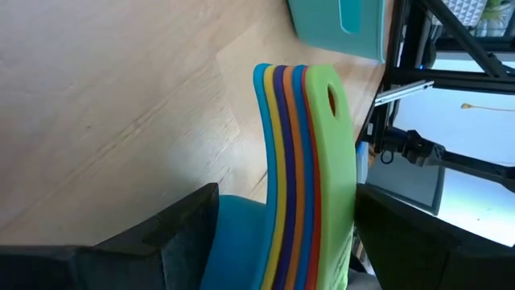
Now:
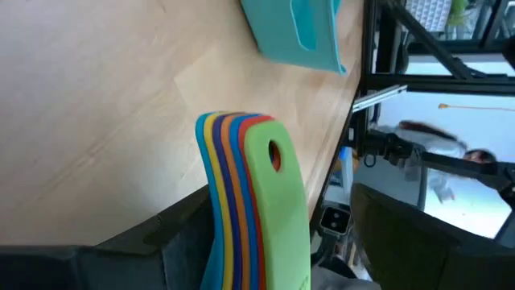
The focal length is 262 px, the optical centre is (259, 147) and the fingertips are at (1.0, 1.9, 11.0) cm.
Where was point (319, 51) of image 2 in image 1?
[361, 35]
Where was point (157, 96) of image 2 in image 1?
[200, 71]
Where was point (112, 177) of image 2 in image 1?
[153, 152]
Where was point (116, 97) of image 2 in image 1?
[164, 68]
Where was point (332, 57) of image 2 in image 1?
[376, 40]
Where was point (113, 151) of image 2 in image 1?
[157, 123]
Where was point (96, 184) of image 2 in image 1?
[140, 156]
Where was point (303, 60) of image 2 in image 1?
[340, 45]
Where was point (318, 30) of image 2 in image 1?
[363, 11]
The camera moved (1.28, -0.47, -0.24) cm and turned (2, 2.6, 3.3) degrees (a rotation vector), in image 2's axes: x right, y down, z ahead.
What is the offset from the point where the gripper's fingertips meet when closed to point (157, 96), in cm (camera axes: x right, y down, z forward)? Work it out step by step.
Same point in image 1: (200, 71)
Lens distortion: small
Without the rotation = (200, 71) rotated by (-2, -2.6, -3.3) degrees = (184, 84)
Shift in x = 184 - 157 = 27 px
Pixels from centre = 184 - 259 = -75 px
Depth = (focal length * move right - pixels from centre * move ahead) / shift = (262 * 1.28 - (-75) * (-0.24)) / 27 = (335.36 - 18) / 27 = 317.36 / 27 = 11.8 cm
Right of the camera = (x - centre x) * depth / focal length = (157 - 259) * 11.8 / 262 = -4.6 cm
Down from the camera = (y - centre y) * depth / focal length = (96 - 147) * 11.8 / 262 = -2.3 cm
Offset = (right, down, depth) - fingertips = (-4.6, -2.3, 11.8) - (1.0, 1.9, 11.0) = (-5.6, -4.2, 0.8) cm
If I closed now, would that point be between the fingertips? no
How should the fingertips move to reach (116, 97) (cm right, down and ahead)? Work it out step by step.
Same point in image 1: (164, 68)
Lens distortion: small
Without the rotation = (164, 68) rotated by (-2, -2.6, -3.3) degrees = (147, 83)
Shift in x = 147 - 116 = 31 px
Pixels from centre = 147 - 259 = -112 px
Depth = (focal length * move right - pixels from centre * move ahead) / shift = (262 * 1.28 - (-112) * (-0.24)) / 31 = (335.36 - 26.88) / 31 = 308.48 / 31 = 10.0 cm
Right of the camera = (x - centre x) * depth / focal length = (116 - 259) * 10.0 / 262 = -5.5 cm
Down from the camera = (y - centre y) * depth / focal length = (97 - 147) * 10.0 / 262 = -1.9 cm
Offset = (right, down, depth) - fingertips = (-5.5, -1.9, 10.0) - (1.0, 1.9, 11.0) = (-6.5, -3.8, -1.0) cm
If I closed now, would that point be between the fingertips? no
